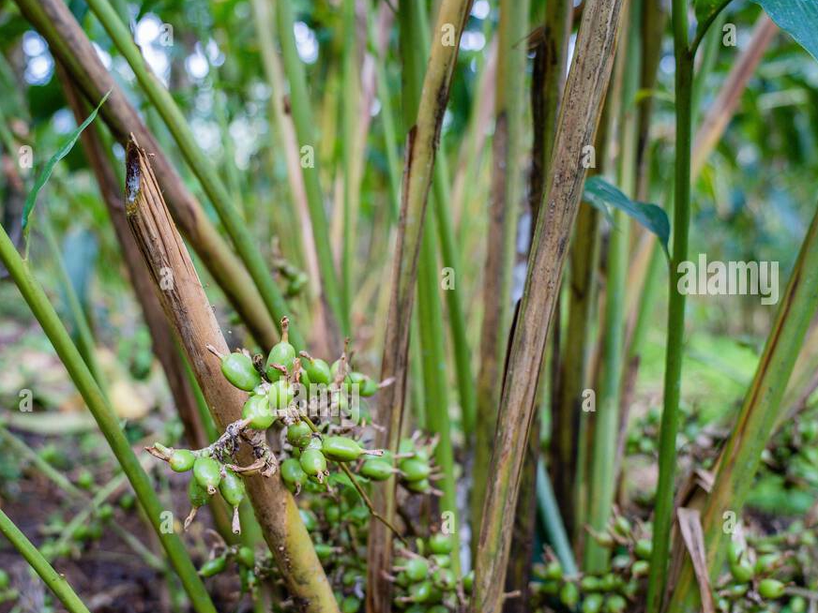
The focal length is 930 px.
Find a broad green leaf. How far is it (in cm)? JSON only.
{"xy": [53, 163], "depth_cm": 36.8}
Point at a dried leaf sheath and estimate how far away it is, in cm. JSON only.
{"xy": [258, 485], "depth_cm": 41.6}
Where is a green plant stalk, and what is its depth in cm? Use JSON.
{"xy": [738, 463], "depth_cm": 49.4}
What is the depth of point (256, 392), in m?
0.38
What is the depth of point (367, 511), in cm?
53.1
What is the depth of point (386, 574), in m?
0.52
